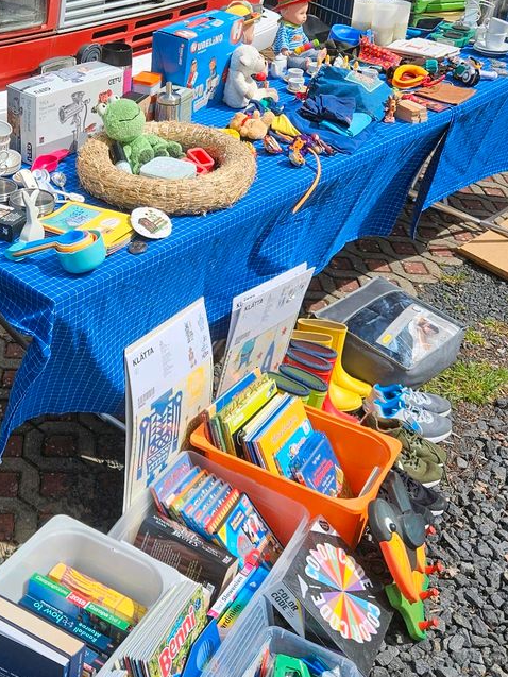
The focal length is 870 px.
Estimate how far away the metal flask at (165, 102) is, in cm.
307.4
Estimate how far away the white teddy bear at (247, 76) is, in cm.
335.4
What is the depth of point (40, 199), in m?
2.553
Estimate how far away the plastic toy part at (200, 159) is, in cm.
290.4
